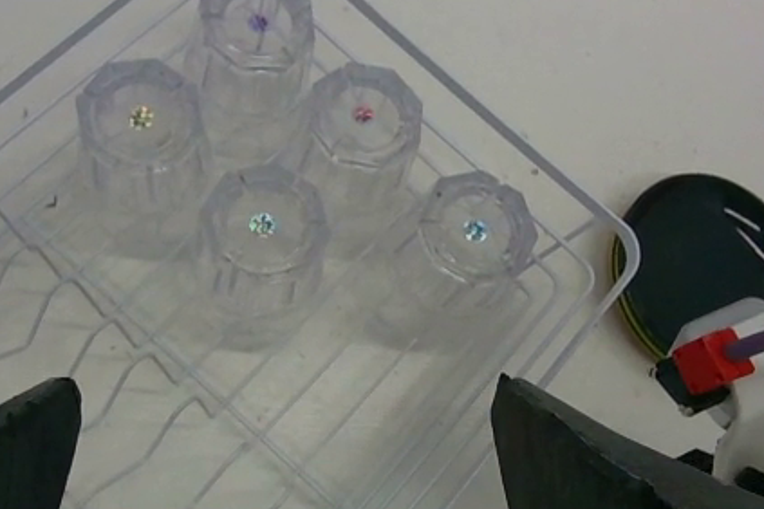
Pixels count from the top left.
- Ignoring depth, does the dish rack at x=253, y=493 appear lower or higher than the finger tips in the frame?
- lower
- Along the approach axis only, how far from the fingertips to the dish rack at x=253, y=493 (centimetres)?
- around 12.4 centimetres
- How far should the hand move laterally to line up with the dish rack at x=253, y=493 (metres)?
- left: 0.031 metres
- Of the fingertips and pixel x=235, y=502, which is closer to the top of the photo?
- the fingertips
